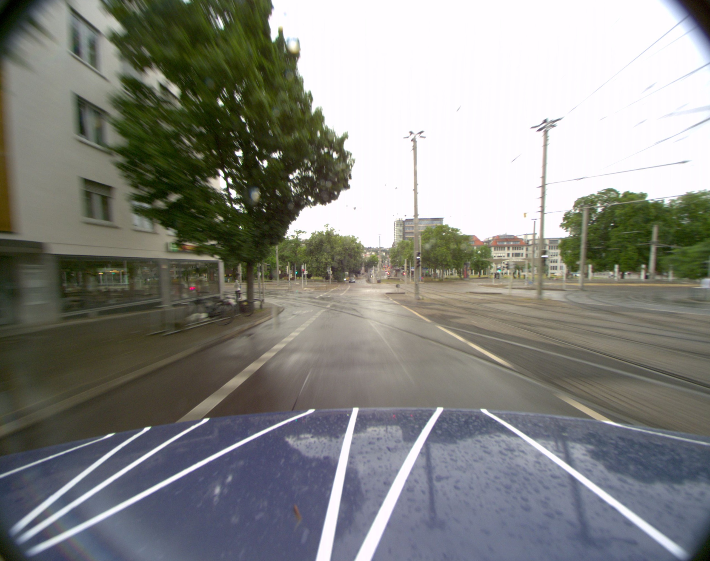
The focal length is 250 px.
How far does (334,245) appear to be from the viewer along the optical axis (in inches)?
2525

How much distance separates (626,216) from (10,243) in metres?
89.7

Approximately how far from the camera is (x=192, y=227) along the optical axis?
27.5 feet

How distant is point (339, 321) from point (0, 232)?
35.5 ft

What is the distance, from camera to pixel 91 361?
513 centimetres

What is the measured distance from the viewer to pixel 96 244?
10.2 meters

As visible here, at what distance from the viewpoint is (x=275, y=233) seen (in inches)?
437

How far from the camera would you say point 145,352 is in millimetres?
5679

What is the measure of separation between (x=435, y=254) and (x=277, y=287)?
3984 centimetres

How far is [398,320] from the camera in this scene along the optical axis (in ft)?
30.5

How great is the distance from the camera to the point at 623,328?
7.27 metres

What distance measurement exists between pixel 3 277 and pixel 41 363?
19.4 ft

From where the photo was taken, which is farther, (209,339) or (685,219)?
(685,219)

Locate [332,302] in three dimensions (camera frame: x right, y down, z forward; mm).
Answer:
(-1679, 1394, 17729)

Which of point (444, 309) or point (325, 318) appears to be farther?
point (444, 309)

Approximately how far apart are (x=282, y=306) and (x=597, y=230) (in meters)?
80.3

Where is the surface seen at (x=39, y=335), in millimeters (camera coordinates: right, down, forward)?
(-9573, 1578, 7528)

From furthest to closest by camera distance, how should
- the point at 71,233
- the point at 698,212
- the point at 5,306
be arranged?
the point at 698,212
the point at 71,233
the point at 5,306

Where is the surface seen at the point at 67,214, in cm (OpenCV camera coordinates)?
(-1068, -253, 921)

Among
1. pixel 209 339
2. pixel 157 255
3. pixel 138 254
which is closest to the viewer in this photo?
pixel 209 339

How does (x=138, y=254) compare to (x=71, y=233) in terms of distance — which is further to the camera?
(x=138, y=254)

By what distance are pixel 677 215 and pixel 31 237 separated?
335 feet

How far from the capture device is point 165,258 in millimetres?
13481
